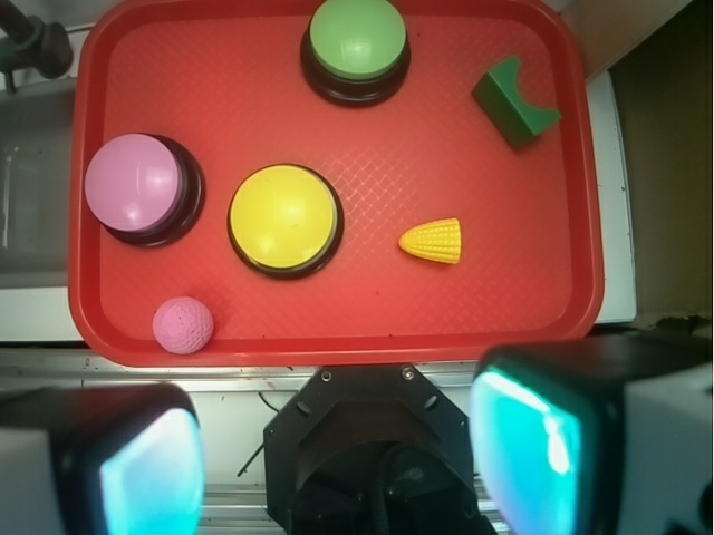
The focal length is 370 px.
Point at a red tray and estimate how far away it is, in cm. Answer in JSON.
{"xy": [335, 334], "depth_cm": 28.6}
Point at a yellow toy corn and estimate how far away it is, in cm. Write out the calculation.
Pixel: (432, 240)
Edge pixels: (398, 240), (462, 240)
Apparent size = 462 - 398 = 64 px
Actual size ≈ 4.6 cm
Depth = focal length × actual size / apparent size = 370 × 4.6 / 64 = 26.6 cm
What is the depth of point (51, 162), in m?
0.29
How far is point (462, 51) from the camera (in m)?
0.30
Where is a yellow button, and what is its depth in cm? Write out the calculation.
Pixel: (286, 217)
Edge pixels: (285, 164), (285, 279)
Apparent size = 279 - 164 = 115 px
Actual size ≈ 8.4 cm
Depth = focal length × actual size / apparent size = 370 × 8.4 / 115 = 27.0 cm
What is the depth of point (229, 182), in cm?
29.0
